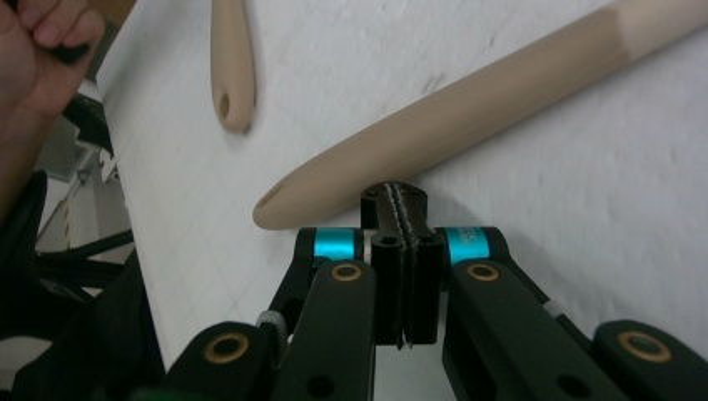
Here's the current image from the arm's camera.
point column 622, row 57 distance from lens (cm): 8.4
point column 553, row 221 observed depth (cm): 8.8
point column 147, row 114 range from camera (cm): 27.5
range to point column 311, row 184 (cm): 11.4
point column 226, row 236 vs point column 553, row 64 closest: point column 553, row 64
